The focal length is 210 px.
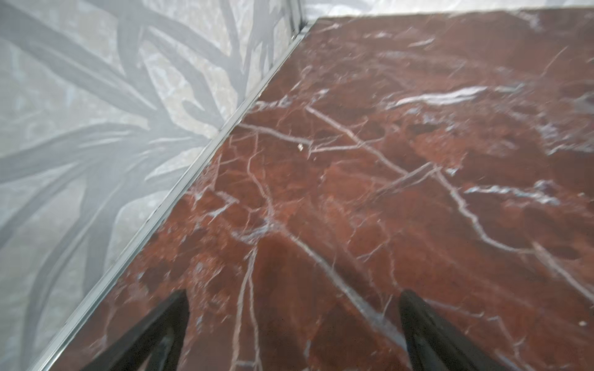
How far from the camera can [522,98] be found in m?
0.20

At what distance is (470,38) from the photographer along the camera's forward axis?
265 mm

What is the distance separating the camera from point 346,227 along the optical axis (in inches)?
6.69

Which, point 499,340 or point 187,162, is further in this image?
point 187,162

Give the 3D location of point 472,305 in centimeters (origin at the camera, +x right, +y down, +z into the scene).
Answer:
(10.8, 6.9, 12.8)

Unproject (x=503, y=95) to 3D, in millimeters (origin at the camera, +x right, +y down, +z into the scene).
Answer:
(207, -83, 207)

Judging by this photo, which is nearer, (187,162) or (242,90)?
(187,162)

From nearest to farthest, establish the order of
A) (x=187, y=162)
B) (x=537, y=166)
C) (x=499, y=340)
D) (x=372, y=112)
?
(x=499, y=340) → (x=537, y=166) → (x=372, y=112) → (x=187, y=162)

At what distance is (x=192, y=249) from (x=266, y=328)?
0.10 metres

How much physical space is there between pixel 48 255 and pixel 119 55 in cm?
20.5

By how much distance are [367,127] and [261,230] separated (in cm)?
14.8

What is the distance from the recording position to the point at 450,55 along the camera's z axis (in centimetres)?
25.5

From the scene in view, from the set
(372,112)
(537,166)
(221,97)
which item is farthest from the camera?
(221,97)

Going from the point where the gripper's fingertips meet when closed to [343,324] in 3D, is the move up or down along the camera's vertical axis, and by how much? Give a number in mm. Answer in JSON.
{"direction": "down", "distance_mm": 34}

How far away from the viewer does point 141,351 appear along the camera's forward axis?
6.8 centimetres

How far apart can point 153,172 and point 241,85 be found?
200 millimetres

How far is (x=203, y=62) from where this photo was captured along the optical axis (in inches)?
11.82

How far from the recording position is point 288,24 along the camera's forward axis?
1.424ft

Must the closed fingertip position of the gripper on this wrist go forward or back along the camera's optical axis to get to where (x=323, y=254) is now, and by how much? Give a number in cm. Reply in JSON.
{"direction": "forward", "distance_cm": 6.8}

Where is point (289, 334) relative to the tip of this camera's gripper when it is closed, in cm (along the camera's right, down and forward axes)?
(-0.4, 4.3, 4.5)

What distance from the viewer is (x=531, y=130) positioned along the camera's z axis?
181 mm

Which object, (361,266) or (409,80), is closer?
(361,266)

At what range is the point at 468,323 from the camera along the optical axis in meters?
0.12

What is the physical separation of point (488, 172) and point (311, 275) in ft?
0.53

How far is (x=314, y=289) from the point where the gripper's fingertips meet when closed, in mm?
62

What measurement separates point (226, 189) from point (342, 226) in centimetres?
12.4

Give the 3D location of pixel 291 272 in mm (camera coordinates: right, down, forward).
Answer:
(-3, 63, 160)
